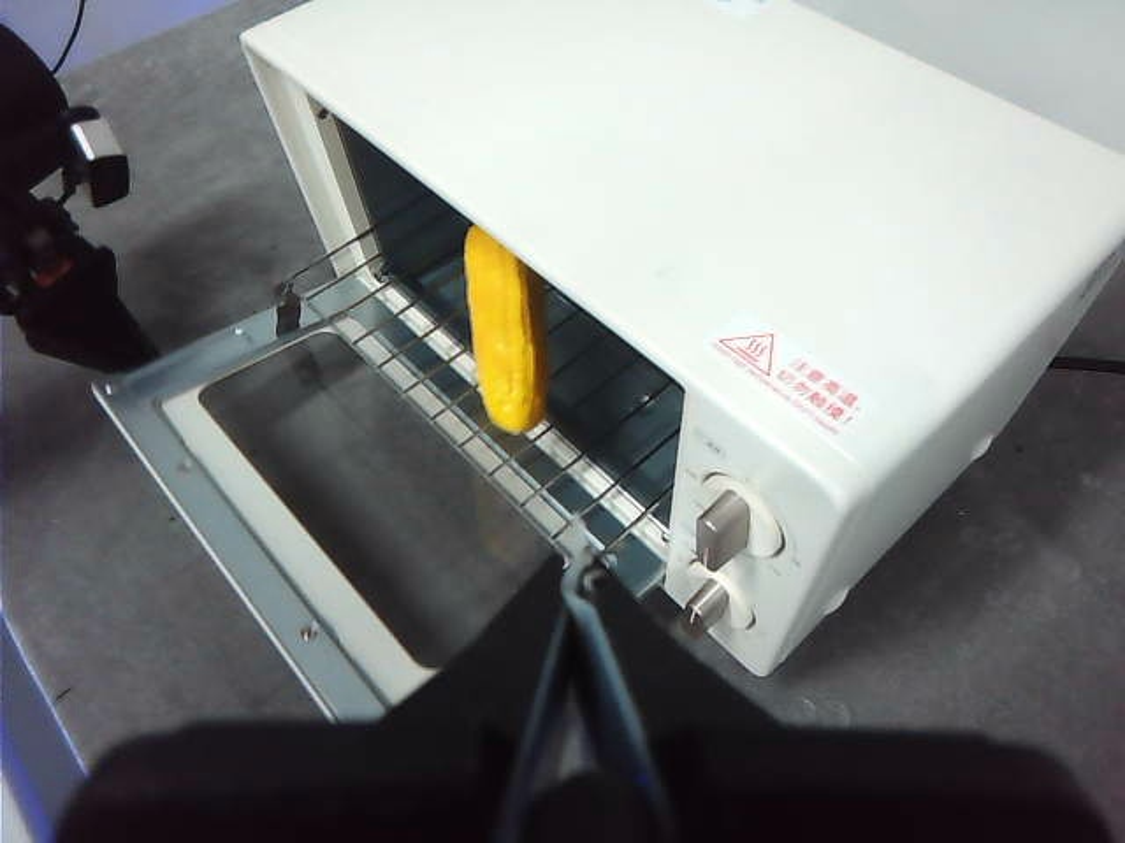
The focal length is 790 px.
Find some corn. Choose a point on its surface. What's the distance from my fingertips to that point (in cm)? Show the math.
Where the fingertips would meet: pixel (575, 571), depth ≈ 13.4 cm
Corn: pixel (505, 290), depth ≈ 35.6 cm
Forward = object depth - fingertip depth = 35.6 - 13.4 = 22.2 cm
Right of the fingertips ≈ -3.2 cm
Down from the fingertips ≈ -8.4 cm
Distance = sqrt(forward^2 + right^2 + down^2) = sqrt(22.2^2 + (-3.2)^2 + (-8.4)^2) = 24.0 cm
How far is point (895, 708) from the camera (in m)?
0.394
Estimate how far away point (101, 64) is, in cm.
73.2
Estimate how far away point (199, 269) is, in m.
0.578
